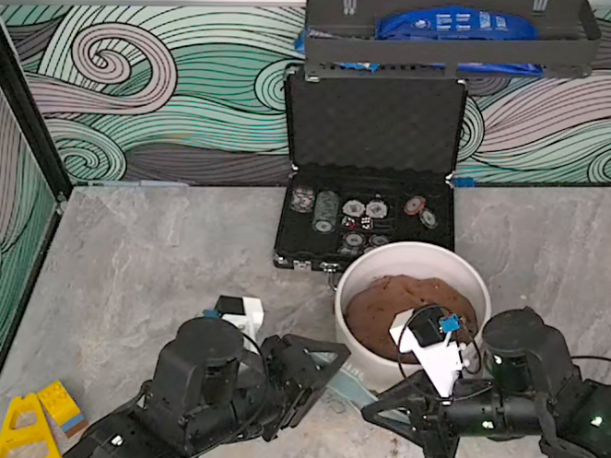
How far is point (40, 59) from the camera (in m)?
1.07
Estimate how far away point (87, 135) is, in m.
1.19
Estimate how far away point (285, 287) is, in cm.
110.0
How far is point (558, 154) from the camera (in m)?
1.23
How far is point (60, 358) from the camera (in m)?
1.01
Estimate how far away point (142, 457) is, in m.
0.53
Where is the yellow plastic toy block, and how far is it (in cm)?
(31, 420), 93.2 cm
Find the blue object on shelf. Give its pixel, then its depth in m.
(400, 27), 0.947 m
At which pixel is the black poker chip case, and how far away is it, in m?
(393, 143), 1.152 m
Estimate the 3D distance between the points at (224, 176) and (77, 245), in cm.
28.3
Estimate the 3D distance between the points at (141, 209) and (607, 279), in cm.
81.8
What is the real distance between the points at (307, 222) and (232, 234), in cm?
13.3
